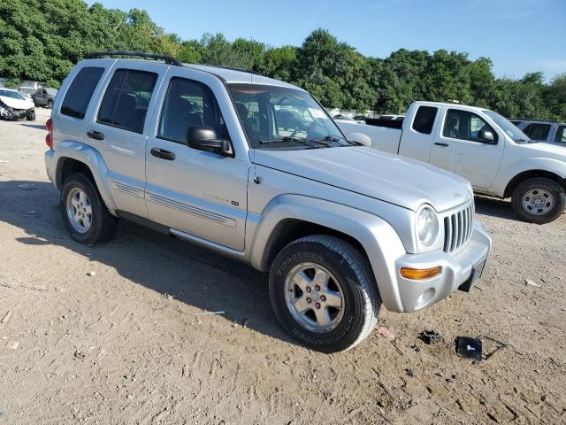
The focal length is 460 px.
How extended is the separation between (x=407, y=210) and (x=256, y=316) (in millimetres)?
1581

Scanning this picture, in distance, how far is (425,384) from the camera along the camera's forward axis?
3072 millimetres

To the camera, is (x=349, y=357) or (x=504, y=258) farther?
(x=504, y=258)

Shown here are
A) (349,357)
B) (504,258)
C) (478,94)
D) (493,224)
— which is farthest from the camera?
(478,94)

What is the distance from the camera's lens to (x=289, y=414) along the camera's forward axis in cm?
270

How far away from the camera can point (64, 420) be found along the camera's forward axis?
2.52 meters

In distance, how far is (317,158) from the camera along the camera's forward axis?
11.7 feet

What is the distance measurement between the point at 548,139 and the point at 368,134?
6.42 meters

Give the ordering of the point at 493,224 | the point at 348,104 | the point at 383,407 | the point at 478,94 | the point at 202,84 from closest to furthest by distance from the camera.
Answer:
1. the point at 383,407
2. the point at 202,84
3. the point at 493,224
4. the point at 348,104
5. the point at 478,94

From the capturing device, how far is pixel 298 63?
50938mm

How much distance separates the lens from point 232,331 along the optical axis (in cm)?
353

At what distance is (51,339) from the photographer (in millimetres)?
3250

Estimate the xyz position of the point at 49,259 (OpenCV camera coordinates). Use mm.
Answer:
(-2349, 477, 4594)

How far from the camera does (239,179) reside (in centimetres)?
356

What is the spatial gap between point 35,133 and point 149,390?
50.9 feet

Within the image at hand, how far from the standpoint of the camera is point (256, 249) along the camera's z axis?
3.56 m

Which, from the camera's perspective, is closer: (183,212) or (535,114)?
(183,212)

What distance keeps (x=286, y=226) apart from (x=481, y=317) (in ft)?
6.76

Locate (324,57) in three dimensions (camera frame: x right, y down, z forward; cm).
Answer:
(446, -1674, 4944)

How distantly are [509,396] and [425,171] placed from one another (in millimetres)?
1786

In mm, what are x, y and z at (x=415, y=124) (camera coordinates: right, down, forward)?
(2559, -1703, 8820)

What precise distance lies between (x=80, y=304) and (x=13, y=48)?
47001mm

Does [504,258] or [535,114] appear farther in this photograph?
[535,114]
